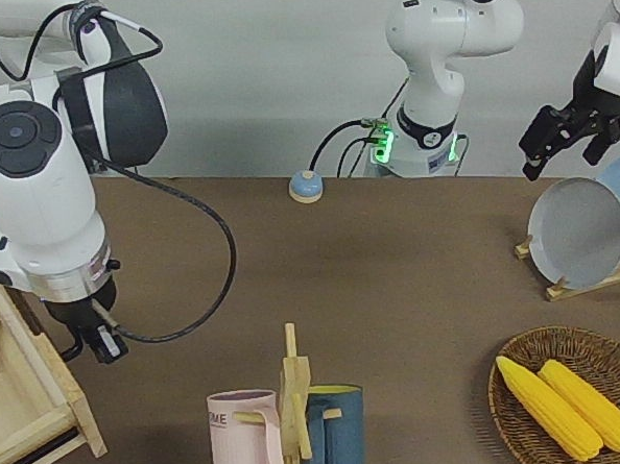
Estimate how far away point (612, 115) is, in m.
0.683
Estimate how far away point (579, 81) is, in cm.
68.9
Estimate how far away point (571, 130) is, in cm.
72.3
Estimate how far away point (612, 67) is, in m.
0.606
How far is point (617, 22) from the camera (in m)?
0.618
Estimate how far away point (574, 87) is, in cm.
70.2
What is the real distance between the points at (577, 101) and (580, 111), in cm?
1.1
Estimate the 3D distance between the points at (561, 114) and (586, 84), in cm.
3.7
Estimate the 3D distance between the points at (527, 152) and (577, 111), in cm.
6.6
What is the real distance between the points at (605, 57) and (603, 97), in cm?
6.9
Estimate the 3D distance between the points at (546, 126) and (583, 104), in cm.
4.2
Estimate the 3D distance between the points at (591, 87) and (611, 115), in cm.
3.8
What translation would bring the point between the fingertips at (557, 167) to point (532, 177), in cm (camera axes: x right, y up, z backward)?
-4.2, -1.8, 2.4
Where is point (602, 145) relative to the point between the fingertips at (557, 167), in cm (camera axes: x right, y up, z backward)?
4.6, 2.3, 1.9
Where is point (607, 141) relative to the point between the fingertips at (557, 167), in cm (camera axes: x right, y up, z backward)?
4.7, 2.6, 2.8
